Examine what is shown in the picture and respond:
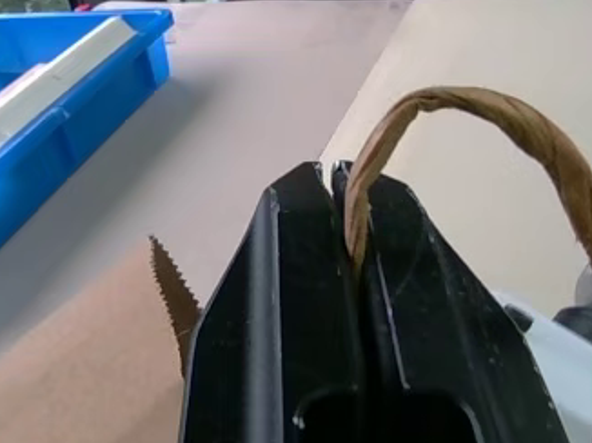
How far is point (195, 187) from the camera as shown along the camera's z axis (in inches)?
18.37

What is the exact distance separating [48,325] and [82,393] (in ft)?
0.10

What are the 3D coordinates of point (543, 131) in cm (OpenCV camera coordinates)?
(2.5, -0.9, 7.4)

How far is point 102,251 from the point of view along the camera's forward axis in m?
0.43

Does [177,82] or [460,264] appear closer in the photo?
[460,264]

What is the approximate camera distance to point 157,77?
1.910 ft

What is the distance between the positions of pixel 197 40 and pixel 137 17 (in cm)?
9.3

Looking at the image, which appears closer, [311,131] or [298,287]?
[298,287]

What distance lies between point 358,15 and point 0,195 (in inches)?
15.46

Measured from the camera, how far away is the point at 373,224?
7.5cm

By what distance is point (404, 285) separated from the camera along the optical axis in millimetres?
68

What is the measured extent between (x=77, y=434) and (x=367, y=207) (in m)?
0.13

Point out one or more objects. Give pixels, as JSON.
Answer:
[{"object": "string handle", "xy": [565, 166]}]

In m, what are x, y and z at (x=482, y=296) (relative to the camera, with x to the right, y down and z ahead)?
(0.018, 0.007, 0.070)

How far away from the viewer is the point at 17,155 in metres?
0.43

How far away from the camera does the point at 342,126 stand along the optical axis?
501 millimetres

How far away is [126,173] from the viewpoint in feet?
1.61

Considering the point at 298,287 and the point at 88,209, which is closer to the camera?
the point at 298,287
